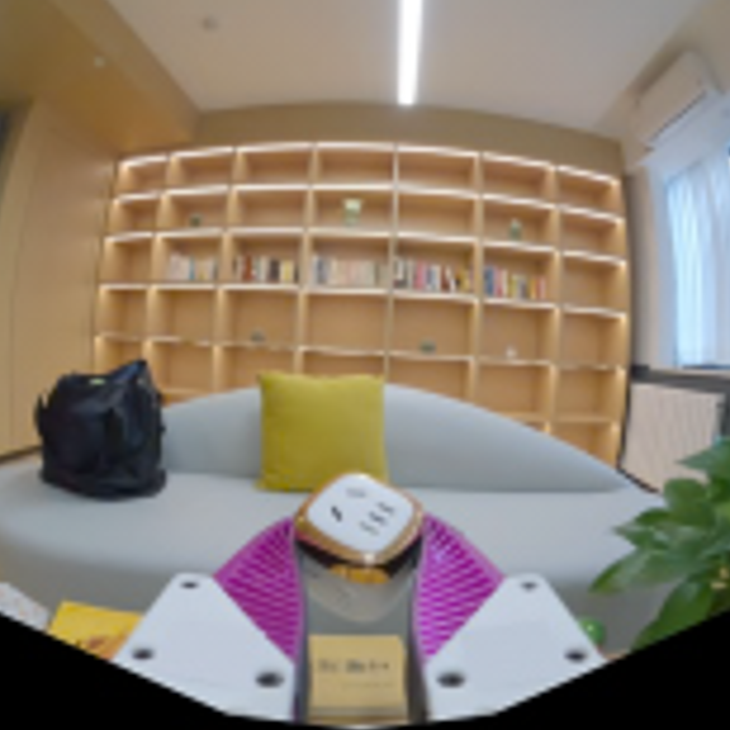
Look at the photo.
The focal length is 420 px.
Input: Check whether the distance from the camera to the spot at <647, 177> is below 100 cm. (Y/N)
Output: N.
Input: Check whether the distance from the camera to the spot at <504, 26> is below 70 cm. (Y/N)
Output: N.
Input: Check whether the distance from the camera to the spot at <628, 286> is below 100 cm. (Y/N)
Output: N.
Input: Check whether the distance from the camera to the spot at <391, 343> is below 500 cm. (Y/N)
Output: Y.
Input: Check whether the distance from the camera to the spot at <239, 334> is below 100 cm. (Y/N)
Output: N.
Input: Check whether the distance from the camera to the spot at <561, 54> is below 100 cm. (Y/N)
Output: N.
